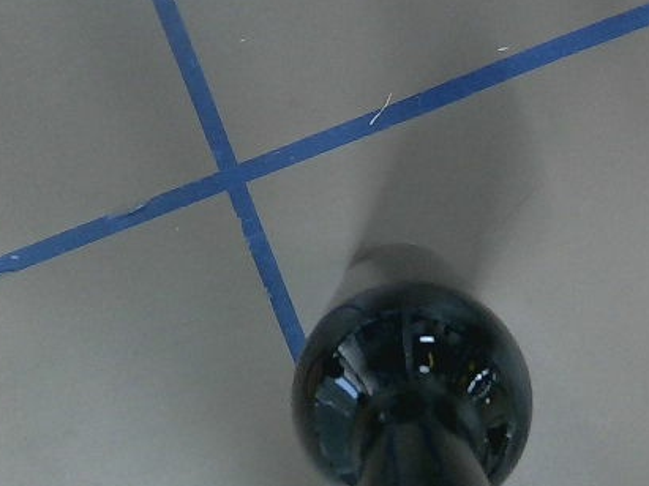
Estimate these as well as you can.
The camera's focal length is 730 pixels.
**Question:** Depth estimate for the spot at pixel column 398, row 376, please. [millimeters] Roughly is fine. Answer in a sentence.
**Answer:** The z-distance from the camera to the spot at pixel column 398, row 376 is 193 mm.

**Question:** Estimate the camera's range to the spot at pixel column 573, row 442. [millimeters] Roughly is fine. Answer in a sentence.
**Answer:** The spot at pixel column 573, row 442 sits 358 mm from the camera.

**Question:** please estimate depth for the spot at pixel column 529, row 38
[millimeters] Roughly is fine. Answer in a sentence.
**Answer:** Measured from the camera, the spot at pixel column 529, row 38 is 344 mm away.

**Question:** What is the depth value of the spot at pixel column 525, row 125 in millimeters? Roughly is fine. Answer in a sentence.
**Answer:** Measured from the camera, the spot at pixel column 525, row 125 is 348 mm away.

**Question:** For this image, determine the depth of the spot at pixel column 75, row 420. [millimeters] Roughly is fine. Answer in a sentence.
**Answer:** The distance between the camera and the spot at pixel column 75, row 420 comes out to 386 mm.

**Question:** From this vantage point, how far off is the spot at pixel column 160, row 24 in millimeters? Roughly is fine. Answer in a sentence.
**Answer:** The image puts the spot at pixel column 160, row 24 at a depth of 363 mm.

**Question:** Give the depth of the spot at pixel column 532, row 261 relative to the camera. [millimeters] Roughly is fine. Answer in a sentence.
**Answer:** Seen from the camera, the spot at pixel column 532, row 261 lies at a depth of 353 mm.

